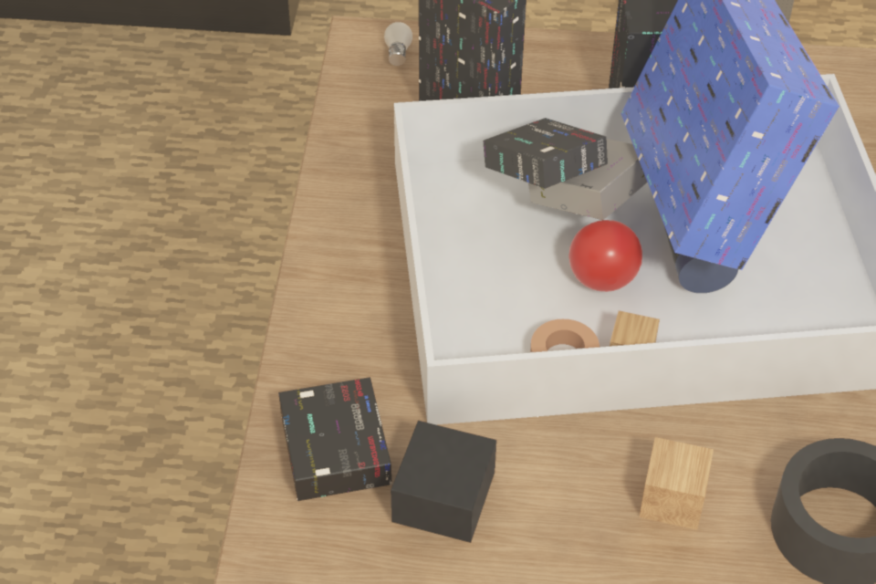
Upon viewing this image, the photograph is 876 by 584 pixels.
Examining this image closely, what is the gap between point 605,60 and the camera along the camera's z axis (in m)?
1.55

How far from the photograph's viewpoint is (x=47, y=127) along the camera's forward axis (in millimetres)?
2865

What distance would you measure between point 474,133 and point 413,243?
184 millimetres

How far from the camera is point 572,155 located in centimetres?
131.4

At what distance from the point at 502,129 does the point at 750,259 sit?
25.1 centimetres

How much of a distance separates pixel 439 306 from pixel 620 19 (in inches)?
12.71

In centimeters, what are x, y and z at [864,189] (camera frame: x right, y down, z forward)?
(36.7, -8.8, 134.9)

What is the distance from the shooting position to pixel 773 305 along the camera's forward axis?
1334mm

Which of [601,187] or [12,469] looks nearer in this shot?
[601,187]

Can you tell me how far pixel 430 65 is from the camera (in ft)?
4.73

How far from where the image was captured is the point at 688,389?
1253 mm

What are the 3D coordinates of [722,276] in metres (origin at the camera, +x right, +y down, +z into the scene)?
(0.241, -0.013, 1.328)

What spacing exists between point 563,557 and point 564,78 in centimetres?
54.0

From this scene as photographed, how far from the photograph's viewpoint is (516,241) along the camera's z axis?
1.38 m

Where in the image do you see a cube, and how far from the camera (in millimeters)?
[676, 483], 1164 millimeters

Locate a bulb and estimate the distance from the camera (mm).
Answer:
(398, 42), 1530 mm

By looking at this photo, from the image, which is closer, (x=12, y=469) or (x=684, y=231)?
(x=684, y=231)

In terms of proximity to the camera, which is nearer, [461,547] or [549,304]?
[461,547]

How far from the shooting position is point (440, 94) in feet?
4.78
